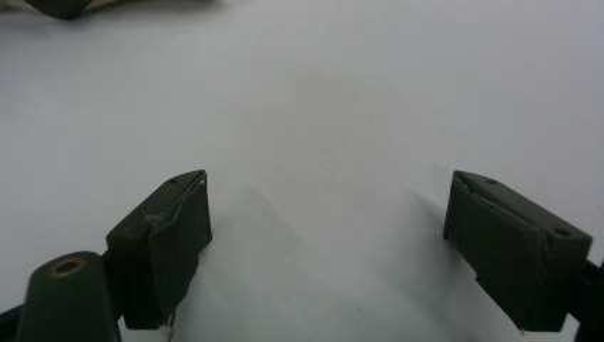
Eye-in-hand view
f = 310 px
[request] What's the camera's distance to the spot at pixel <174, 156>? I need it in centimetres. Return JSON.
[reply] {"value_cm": 12.0}
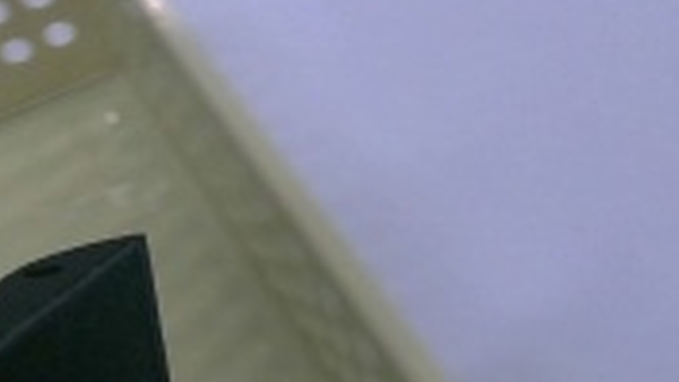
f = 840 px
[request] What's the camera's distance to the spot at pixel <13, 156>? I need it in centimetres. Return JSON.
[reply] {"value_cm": 31.1}
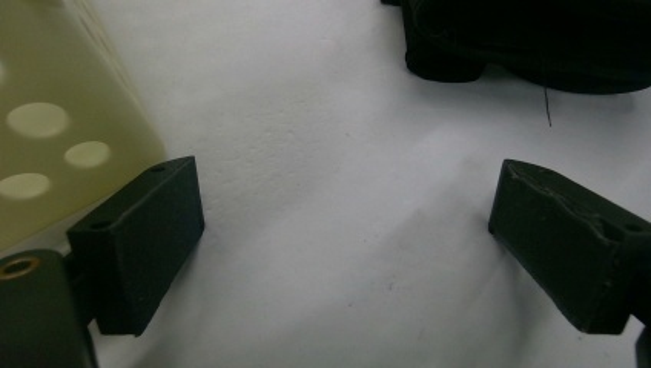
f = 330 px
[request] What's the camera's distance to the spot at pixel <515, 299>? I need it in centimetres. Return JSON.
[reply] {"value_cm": 9.1}
